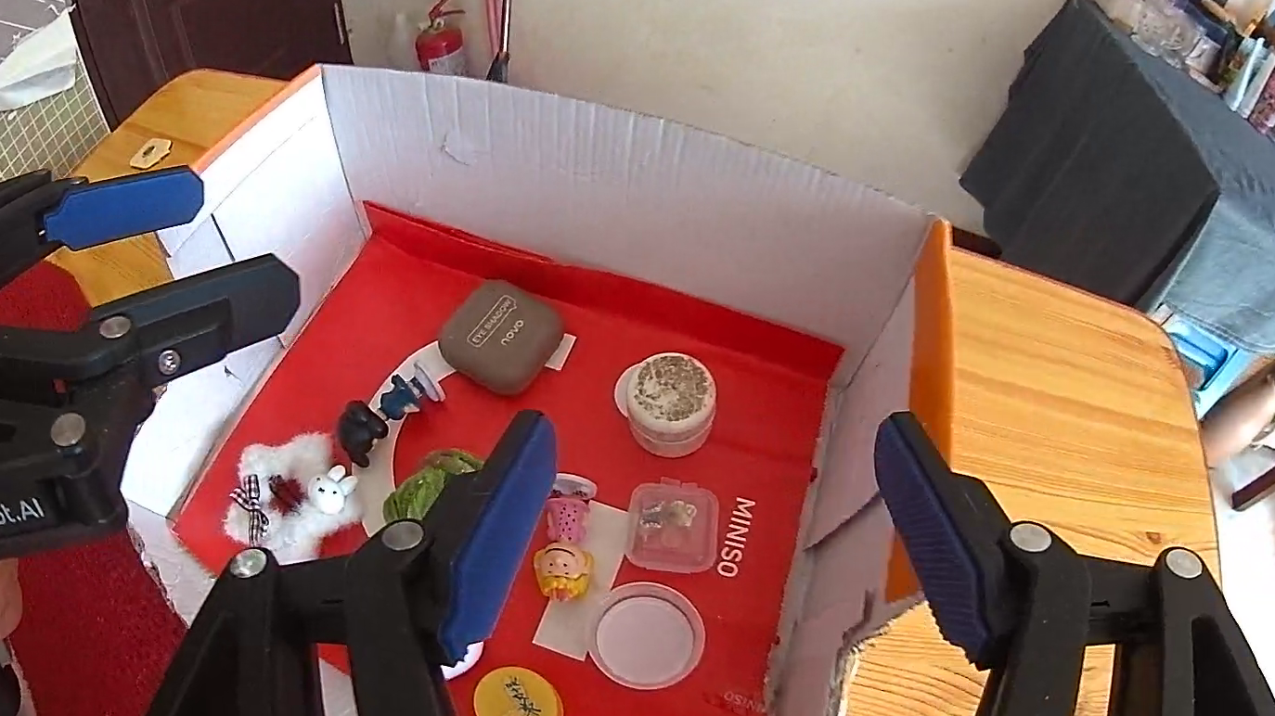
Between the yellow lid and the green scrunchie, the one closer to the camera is the yellow lid.
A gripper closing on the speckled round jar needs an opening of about 4 centimetres.
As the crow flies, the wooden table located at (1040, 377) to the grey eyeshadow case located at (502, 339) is 29 centimetres.
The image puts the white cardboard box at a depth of 21 centimetres.
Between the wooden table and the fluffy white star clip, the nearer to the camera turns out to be the fluffy white star clip.
